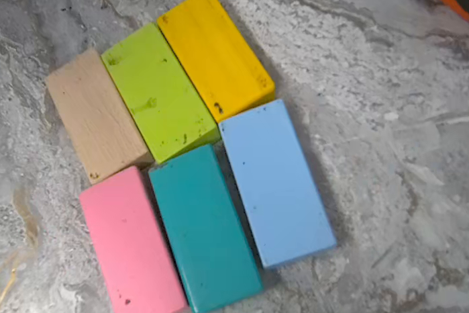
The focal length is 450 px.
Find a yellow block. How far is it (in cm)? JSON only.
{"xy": [217, 58], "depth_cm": 15.8}
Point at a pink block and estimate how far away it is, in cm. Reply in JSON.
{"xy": [145, 293], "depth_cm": 14.6}
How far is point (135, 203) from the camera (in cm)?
15.7
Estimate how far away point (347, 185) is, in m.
0.139
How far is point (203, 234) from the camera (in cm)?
14.4
